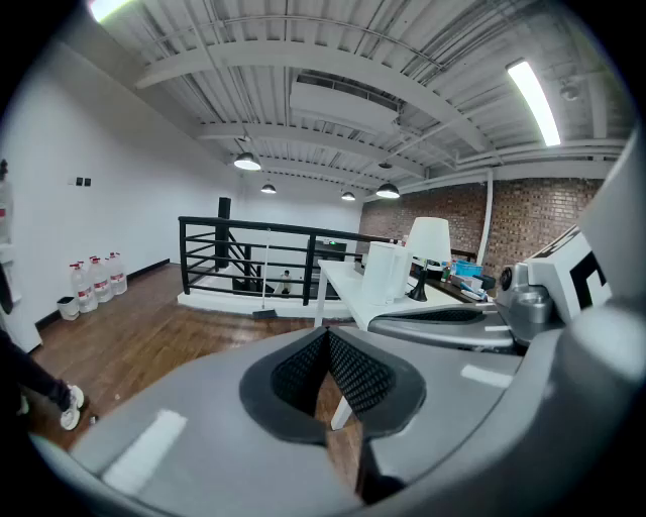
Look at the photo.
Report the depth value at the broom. Its depth is about 4.9ft.
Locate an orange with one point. This image doesn't seem to have an orange in it.
